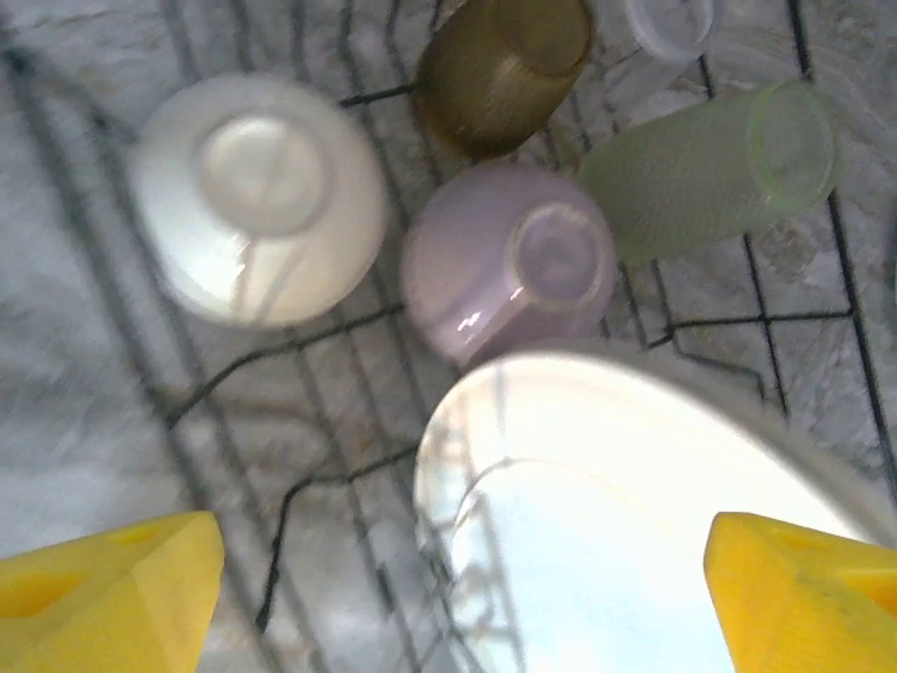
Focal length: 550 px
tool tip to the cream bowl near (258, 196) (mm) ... 166
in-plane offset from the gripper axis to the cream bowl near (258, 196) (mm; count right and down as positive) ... (-79, -30)
